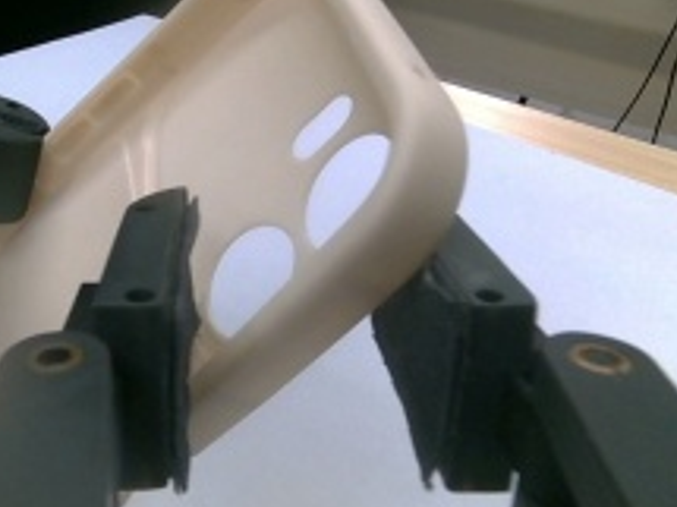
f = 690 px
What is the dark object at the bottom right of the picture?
It is one of the gripper's fingers.
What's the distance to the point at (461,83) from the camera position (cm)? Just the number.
166
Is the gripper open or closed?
It is open.
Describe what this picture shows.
A beige phone case with camera cutouts is tilted between the dark jaws of a gripper, above a white surface with a light wooden edge behind it.
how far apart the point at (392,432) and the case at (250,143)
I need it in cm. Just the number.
14
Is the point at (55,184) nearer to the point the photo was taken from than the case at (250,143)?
nope
